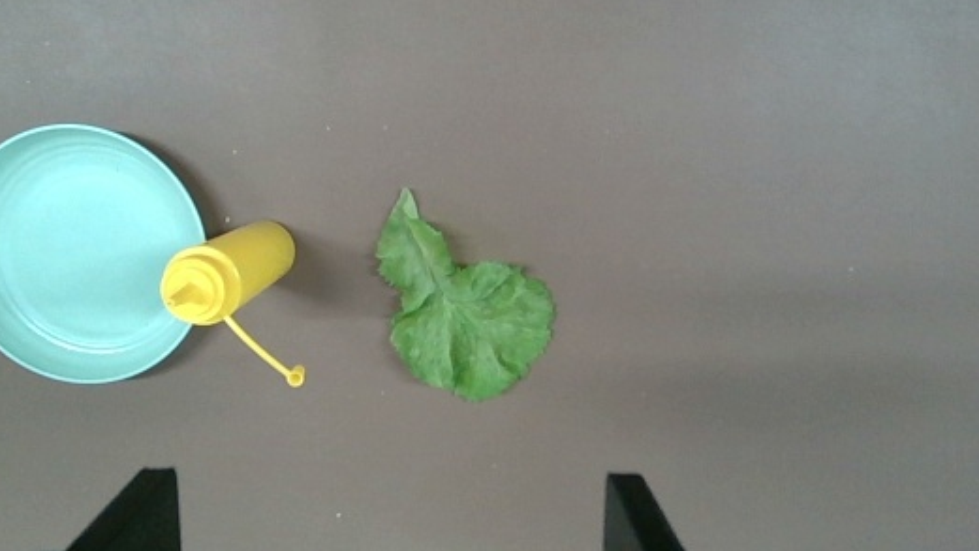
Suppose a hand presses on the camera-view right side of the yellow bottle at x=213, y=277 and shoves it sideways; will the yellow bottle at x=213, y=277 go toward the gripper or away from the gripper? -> away from the gripper
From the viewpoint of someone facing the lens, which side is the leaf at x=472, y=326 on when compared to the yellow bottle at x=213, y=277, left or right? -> left
